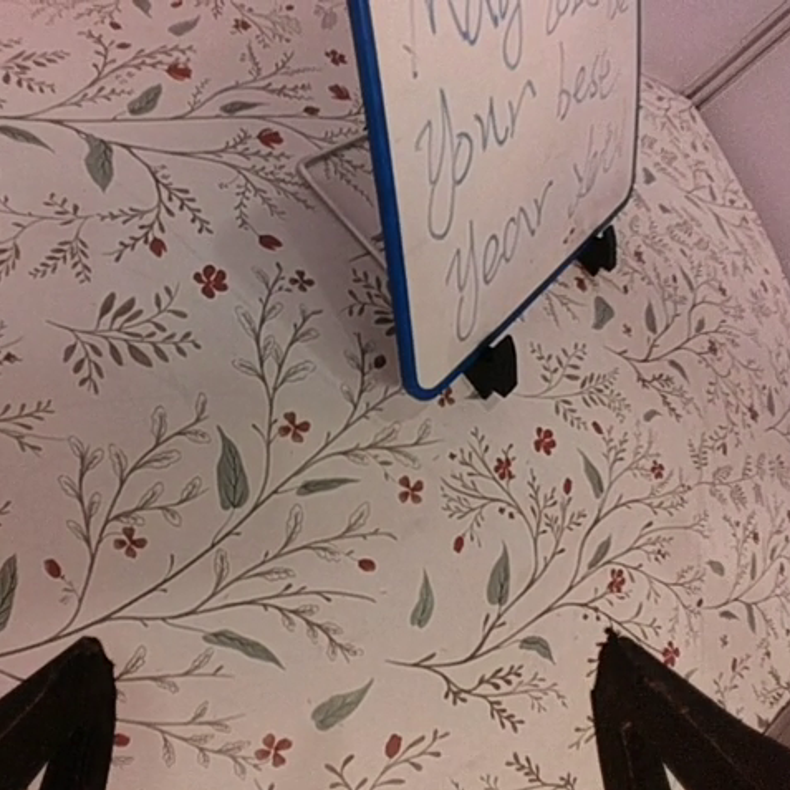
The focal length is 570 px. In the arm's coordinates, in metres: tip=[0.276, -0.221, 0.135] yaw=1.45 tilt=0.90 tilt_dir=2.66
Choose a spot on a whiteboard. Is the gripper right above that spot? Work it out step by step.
Whiteboard: at (502, 100)
Going straight down, the gripper lands at: (220, 632)
Offset right in the image ≈ 0.079 m
Offset up in the image ≈ 0.210 m
Image right, in the arm's axes = (cos(yaw), sin(yaw)) = (cos(1.45), sin(1.45)) = (0.121, 0.993)
Image up, in the arm's axes = (-sin(yaw), cos(yaw)) = (-0.993, 0.121)
Move = offset right · image right + offset up · image up = 0.079 · (0.121, 0.993) + 0.210 · (-0.993, 0.121) = (-0.199, 0.104) m
Goal = tip + move = (0.276, -0.221) + (-0.199, 0.104) = (0.077, -0.117) m
Length of the move = √((-0.199)² + 0.104²) = 0.225 m
Lined up (within 0.02 m)? 0.225 ≥ 0.02, so no
